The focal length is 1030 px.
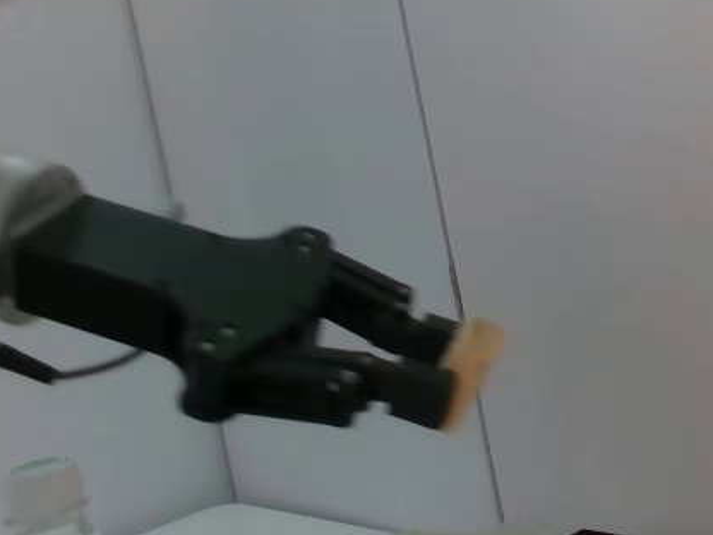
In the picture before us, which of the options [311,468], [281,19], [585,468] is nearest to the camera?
[585,468]

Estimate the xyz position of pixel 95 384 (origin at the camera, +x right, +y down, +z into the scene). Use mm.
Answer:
(-240, 108, 973)

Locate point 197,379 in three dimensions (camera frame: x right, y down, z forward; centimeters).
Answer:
(-4.8, 3.4, 31.9)

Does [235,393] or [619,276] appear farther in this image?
[619,276]

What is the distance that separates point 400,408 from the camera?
1.091 ft

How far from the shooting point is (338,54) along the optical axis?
76.9cm

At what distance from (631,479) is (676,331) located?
10.5 centimetres

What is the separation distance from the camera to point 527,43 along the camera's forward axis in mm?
622

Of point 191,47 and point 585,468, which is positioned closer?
point 585,468

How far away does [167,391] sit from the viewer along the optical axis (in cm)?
101.5

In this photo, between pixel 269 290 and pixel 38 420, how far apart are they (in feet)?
2.192

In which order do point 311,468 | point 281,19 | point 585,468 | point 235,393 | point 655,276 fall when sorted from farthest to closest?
point 311,468, point 281,19, point 585,468, point 655,276, point 235,393

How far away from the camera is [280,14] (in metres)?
0.817

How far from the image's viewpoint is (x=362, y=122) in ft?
2.496

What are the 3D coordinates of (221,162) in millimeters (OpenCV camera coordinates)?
(-120, -94, 934)

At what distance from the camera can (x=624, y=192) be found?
58.7 centimetres

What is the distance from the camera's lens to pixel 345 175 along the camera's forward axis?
0.791 m

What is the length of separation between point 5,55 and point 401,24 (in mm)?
412

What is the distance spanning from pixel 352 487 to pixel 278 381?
569 millimetres

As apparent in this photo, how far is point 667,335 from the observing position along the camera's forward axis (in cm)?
58.2

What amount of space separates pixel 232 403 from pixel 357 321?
5.6 centimetres

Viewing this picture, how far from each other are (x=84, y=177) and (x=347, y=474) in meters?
0.369

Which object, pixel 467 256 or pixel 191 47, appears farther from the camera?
pixel 191 47
